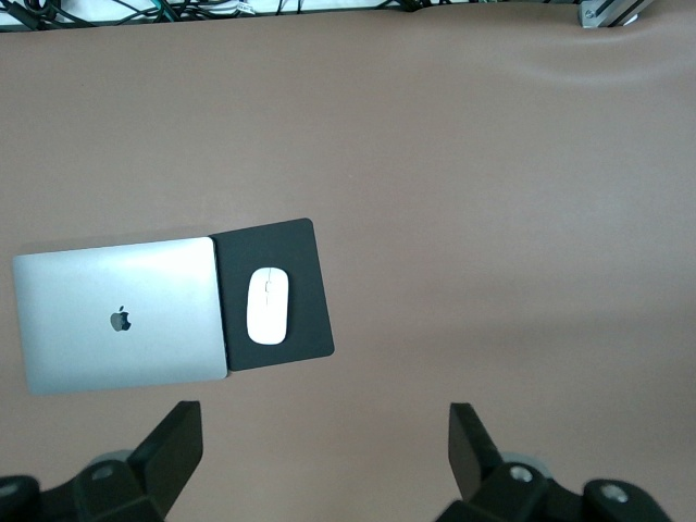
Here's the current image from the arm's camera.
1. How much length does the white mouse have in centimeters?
11.2 cm
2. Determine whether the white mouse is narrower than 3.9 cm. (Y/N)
N
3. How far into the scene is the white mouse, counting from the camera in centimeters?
61.4 cm
